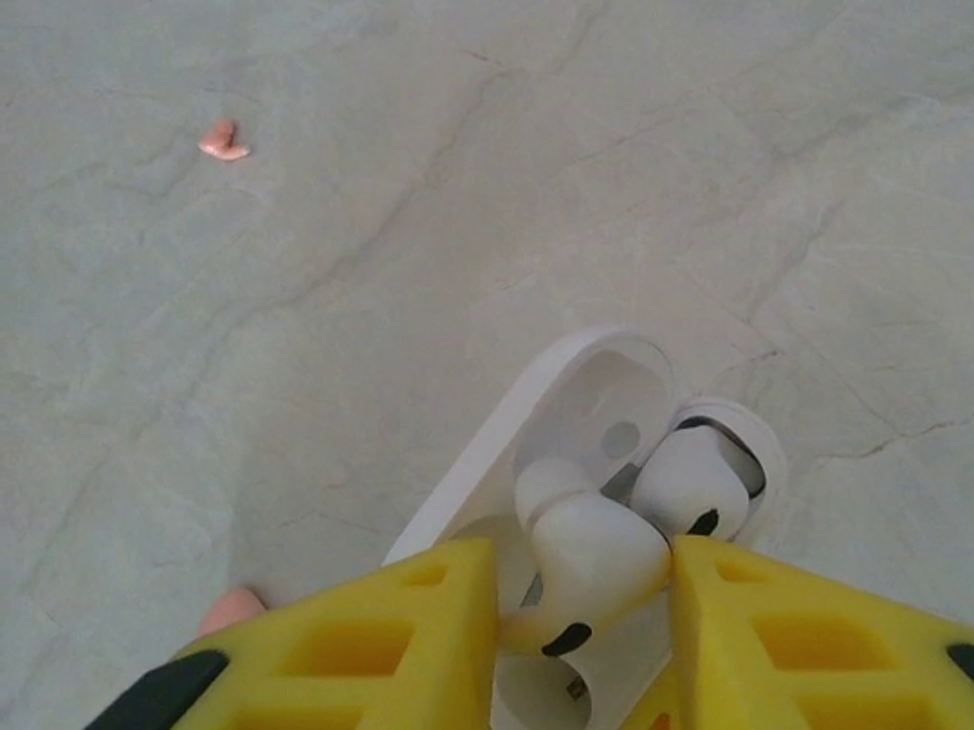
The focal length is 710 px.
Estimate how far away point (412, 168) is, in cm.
36.7
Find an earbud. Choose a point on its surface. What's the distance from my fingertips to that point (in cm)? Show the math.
Where the fingertips would meet: pixel (580, 574), depth ≈ 9.3 cm
Earbud: pixel (698, 480), depth ≈ 9.3 cm
Ahead = object depth − fingertip depth = 9.3 − 9.3 = 0.0 cm
Right of the fingertips ≈ 1.6 cm
Down from the fingertips ≈ -1.2 cm
Total distance = √(ahead² + right² + down²) = √(0.0² + 1.6² + (-1.2)²) = 2.0 cm
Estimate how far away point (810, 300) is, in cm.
28.8
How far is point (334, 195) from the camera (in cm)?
38.7
